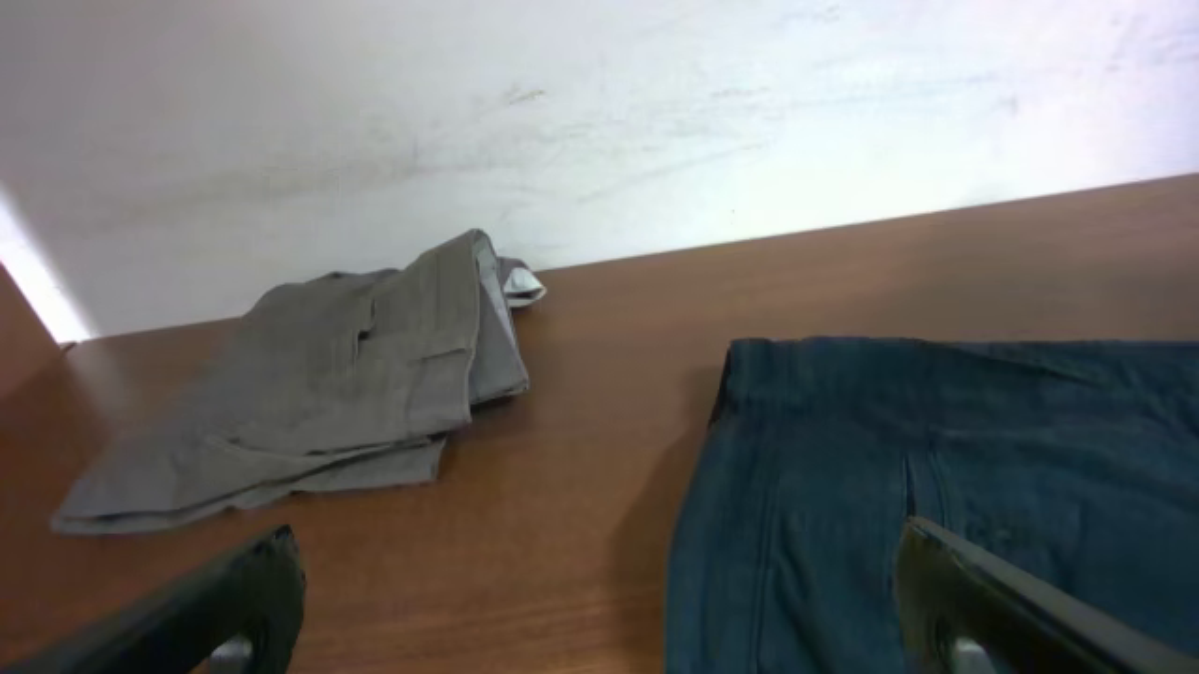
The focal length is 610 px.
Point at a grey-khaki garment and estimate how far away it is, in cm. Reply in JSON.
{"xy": [356, 366], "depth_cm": 43.0}
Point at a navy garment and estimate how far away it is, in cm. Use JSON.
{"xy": [1021, 440], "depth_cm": 30.8}
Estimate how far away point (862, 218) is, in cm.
62.0
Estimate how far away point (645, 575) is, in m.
0.29
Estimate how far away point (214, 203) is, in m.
0.58
